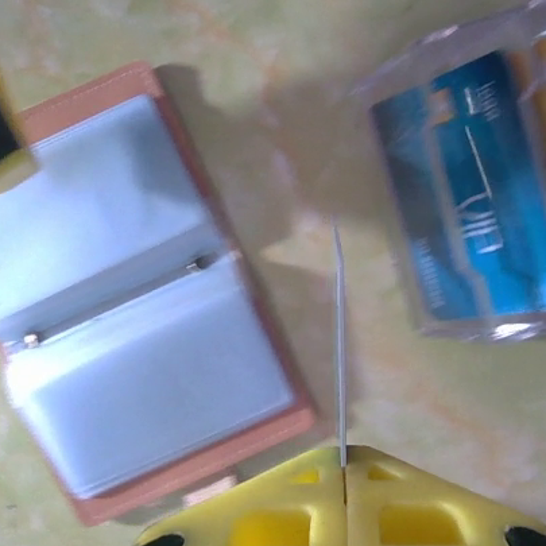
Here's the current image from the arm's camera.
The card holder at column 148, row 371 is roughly 9.9 cm across.
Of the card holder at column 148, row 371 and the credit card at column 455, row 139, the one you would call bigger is the card holder.
